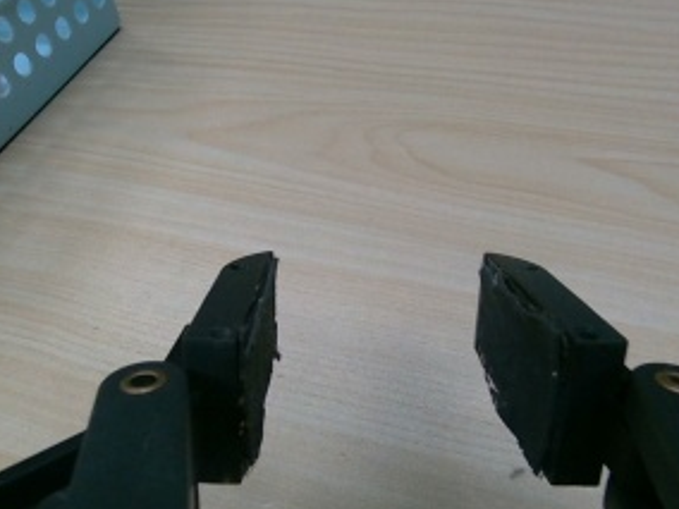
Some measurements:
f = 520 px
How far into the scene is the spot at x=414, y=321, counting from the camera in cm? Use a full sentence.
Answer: The distance from the camera to the spot at x=414, y=321 comes out to 15.7 cm.
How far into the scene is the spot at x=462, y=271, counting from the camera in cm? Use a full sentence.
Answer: The distance from the camera to the spot at x=462, y=271 comes out to 16.7 cm.
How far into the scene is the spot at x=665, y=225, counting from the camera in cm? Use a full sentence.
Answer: The distance from the camera to the spot at x=665, y=225 comes out to 17.4 cm.
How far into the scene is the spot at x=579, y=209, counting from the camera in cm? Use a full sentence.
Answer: The distance from the camera to the spot at x=579, y=209 comes out to 18.1 cm.
